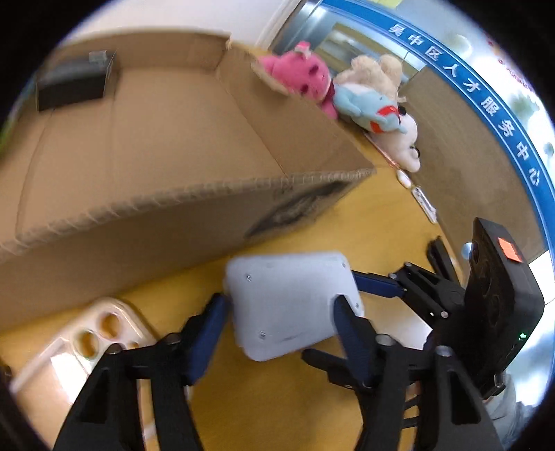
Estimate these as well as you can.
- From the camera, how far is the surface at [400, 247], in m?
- Maybe 0.293 metres.
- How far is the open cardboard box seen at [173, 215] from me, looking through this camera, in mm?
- Around 64 millimetres.
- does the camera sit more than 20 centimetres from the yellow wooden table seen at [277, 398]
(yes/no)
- no
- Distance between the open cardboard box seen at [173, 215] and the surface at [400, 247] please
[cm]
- Just about 32.0 centimetres.
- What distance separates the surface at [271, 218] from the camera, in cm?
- Around 11.9 centimetres.
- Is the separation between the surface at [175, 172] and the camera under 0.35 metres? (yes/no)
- yes
